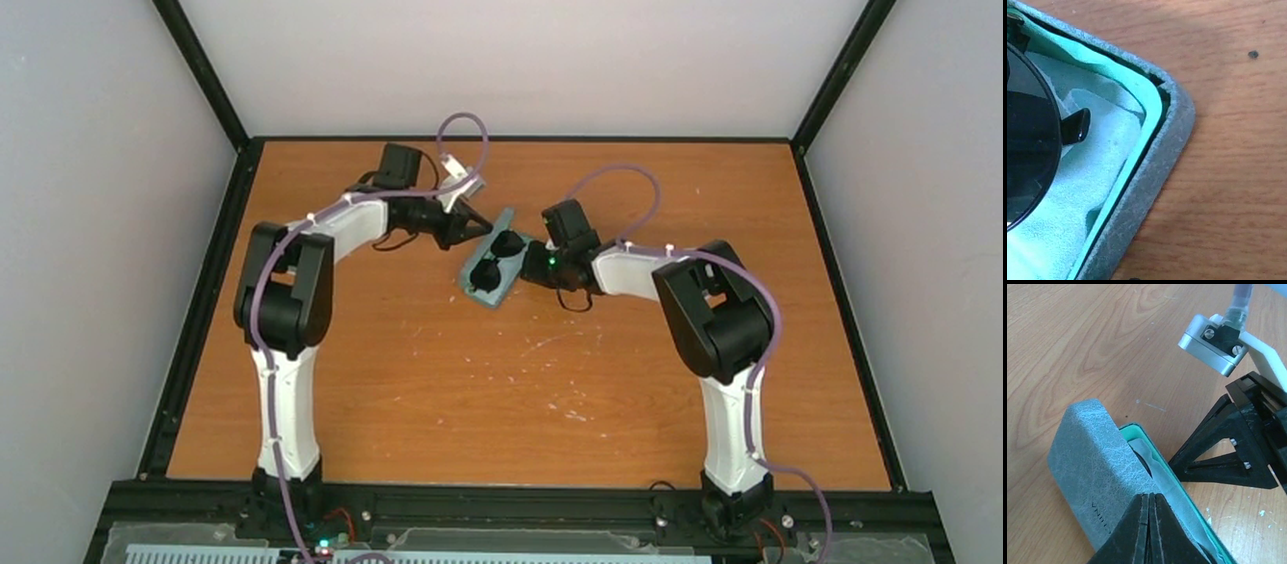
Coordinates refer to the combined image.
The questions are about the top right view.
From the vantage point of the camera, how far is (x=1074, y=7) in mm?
113

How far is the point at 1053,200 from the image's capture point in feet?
0.334

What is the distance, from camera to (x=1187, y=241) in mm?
91

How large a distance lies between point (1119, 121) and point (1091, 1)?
3.9 centimetres

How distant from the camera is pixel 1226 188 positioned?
0.290 feet

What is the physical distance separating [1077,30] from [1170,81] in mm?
29

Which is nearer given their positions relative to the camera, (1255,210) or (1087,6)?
(1255,210)

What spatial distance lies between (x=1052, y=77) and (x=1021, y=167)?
0.104 ft

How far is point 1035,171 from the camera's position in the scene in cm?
8.6

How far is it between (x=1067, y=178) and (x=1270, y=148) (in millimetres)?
52

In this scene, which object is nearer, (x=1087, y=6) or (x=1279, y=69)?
(x=1279, y=69)

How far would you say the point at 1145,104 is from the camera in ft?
0.304

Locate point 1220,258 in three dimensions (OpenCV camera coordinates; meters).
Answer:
(0.017, 0.027, 0.087)

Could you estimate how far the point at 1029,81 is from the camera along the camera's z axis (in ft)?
0.290

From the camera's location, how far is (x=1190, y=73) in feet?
0.313

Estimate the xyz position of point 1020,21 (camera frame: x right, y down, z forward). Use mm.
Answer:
(-34, -31, 99)
